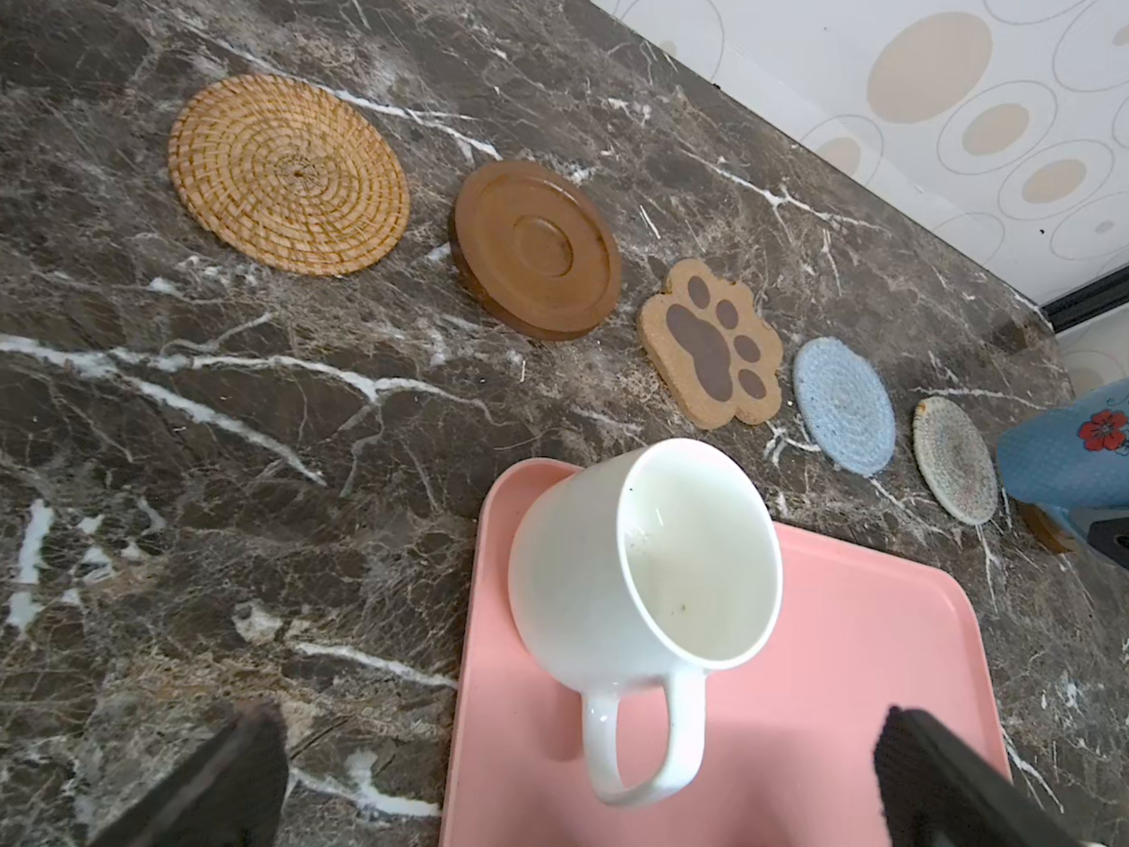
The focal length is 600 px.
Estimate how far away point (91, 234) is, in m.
0.24
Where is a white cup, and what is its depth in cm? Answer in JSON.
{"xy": [645, 550], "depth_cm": 31.5}
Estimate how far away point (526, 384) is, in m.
0.32
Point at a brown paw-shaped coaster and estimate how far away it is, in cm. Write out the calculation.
Position in the image: (711, 341)
Opposite edges: (668, 275), (760, 422)
Size in pixels = √((760 - 668)² + (422 - 275)²) = 173 px
Real size ≈ 11.1 cm
Distance from the camera = focal length × real size / size in pixels = 600 × 11.1 / 173 = 38.5 cm
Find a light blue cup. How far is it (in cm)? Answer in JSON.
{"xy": [1117, 453], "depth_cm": 38.9}
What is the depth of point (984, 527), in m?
0.51
